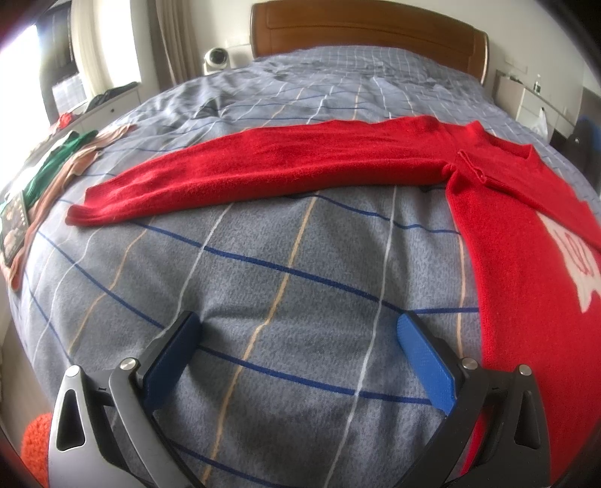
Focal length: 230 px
Input: Depth reading at the spot at pixel 316,98 in cm? A rough figure will do. Number only.
Output: 30
Input: What's the range from the camera to the spot at pixel 135,330 in cm? A rough figure will do. Number only.
Output: 8
Input: Depth estimate for the spot at pixel 113,165, please. Report lengths in cm. A rough figure will do. Number only.
Output: 20
Input: Quick check: how far is the spot at pixel 428,285 from the spot at pixel 160,309 in cm? A rough figure will do. Number only.
Output: 12
Input: More than 10 centimetres between the camera and the spot at pixel 260,179? (yes/no)
Output: Yes
Input: How far is the spot at pixel 260,179 located from the spot at pixel 495,230 in cm? A rough figure will do. Number only.
Output: 16
